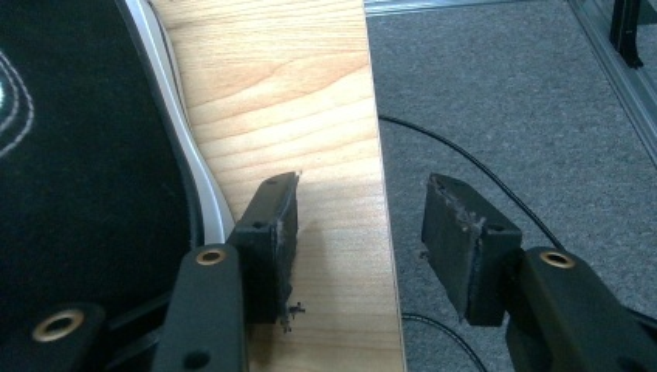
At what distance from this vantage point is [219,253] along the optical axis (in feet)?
0.217

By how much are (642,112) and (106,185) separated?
115.3 cm

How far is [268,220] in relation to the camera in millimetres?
72

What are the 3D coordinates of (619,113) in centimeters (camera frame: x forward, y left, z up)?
(85.2, -74.1, 18.3)

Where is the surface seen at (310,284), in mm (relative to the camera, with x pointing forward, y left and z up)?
(104, 5, -30)

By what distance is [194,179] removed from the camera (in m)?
0.109

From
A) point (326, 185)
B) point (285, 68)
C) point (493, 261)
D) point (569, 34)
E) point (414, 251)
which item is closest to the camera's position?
point (493, 261)

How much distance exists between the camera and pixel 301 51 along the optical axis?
158mm

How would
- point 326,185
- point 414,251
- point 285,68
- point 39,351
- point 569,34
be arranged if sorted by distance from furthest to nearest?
point 569,34, point 414,251, point 285,68, point 326,185, point 39,351

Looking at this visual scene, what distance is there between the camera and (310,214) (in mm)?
116

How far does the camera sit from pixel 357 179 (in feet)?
0.395

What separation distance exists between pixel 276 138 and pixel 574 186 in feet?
2.841

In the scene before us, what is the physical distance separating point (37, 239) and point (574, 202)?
91.5 centimetres

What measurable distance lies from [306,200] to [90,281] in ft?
0.213

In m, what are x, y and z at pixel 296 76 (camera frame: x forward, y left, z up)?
(0.150, 0.014, 0.049)

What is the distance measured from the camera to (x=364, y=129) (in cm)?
13.1

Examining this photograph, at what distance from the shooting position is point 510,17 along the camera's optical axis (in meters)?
1.082

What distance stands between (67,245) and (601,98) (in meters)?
1.146

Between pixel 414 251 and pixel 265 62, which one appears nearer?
pixel 265 62

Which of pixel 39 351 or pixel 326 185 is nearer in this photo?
pixel 39 351

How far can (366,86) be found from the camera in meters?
0.142

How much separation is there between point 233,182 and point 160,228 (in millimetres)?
42

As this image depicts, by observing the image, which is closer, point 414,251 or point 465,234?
point 465,234
